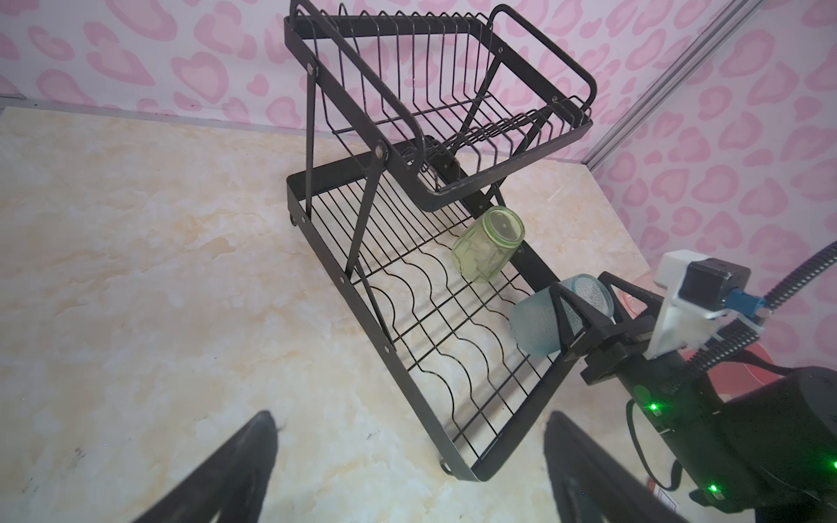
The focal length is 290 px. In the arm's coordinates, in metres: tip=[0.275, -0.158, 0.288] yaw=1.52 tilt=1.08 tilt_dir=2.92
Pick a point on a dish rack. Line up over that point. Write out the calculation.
Dish rack: pixel (463, 373)
Where the gripper would land: (329, 456)
Gap right in the picture ≈ 0.167 m
Gap up in the picture ≈ 0.092 m
Picture right, in the arm's axes = (cos(yaw), sin(yaw)) = (cos(1.52), sin(1.52)) = (0.051, 0.999)
Picture up, in the arm's axes = (-sin(yaw), cos(yaw)) = (-0.999, 0.051)
Move = gap right × picture right + gap up × picture up = 0.167 × (0.051, 0.999) + 0.092 × (-0.999, 0.051) = (-0.083, 0.172) m
Target = tip + move = (0.275, -0.158) + (-0.083, 0.172) = (0.192, 0.014) m
Length of the move = √((-0.083)² + 0.172²) = 0.191 m
Lined up already (within 0.02 m)? 0.191 ≥ 0.02, so no
